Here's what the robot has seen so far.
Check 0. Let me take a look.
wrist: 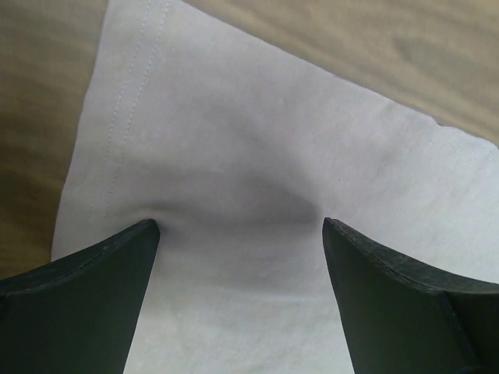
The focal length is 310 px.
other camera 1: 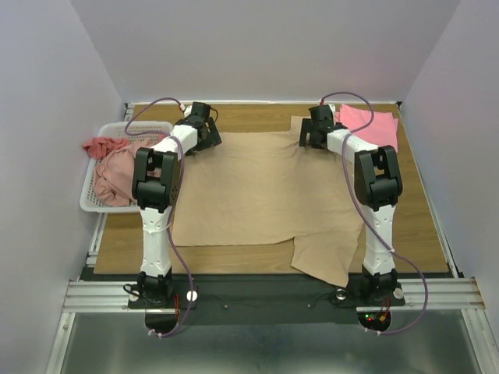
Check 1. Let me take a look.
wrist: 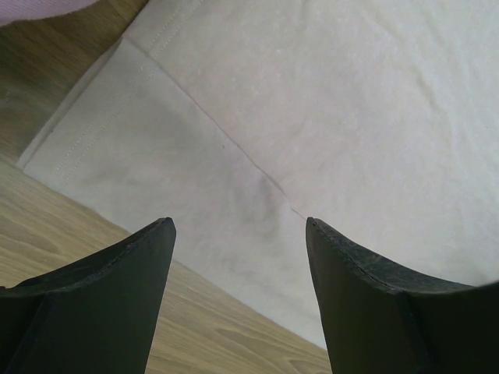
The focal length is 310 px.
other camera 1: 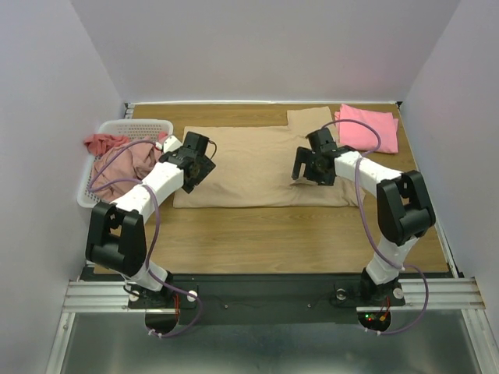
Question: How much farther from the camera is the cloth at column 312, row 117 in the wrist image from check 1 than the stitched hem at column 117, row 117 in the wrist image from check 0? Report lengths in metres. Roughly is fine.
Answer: 0.10

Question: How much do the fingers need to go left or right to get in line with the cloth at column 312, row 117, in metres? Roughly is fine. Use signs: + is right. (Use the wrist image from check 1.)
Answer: 0.05

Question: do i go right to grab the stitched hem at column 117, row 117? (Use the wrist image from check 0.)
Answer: no

